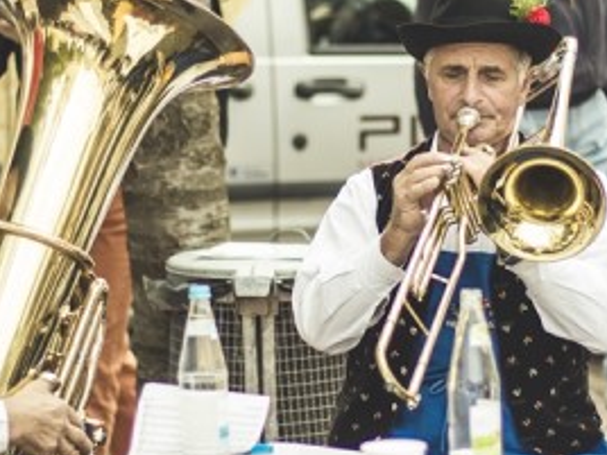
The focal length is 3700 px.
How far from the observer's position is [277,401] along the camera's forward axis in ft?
28.8

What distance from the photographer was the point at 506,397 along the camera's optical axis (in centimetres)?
710

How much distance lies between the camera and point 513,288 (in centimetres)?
716

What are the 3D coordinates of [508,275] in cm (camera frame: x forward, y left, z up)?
(717, -40, -9)

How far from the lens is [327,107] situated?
1328cm

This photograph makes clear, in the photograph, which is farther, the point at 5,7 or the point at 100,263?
the point at 100,263

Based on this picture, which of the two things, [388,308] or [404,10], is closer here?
[388,308]

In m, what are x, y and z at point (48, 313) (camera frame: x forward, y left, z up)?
(6.84, 0.47, -0.16)

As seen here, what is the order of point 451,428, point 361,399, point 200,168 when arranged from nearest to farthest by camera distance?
point 451,428 < point 361,399 < point 200,168

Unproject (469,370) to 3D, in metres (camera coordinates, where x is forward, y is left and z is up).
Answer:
(6.14, -0.28, -0.24)

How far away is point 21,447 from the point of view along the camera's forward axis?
647 cm

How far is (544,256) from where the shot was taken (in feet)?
22.0

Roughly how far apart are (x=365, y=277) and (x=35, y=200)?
65 centimetres

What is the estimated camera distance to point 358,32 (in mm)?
13407

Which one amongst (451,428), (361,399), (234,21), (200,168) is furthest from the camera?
(234,21)

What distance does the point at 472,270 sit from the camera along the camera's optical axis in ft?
23.7

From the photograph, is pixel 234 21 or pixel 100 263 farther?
pixel 234 21

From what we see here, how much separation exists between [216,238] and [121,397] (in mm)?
797

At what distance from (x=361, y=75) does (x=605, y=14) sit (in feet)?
8.05

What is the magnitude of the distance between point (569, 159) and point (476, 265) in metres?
0.68

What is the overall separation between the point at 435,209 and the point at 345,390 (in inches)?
26.2

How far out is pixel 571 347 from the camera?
7.17 meters

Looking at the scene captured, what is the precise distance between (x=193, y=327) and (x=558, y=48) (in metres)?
1.49
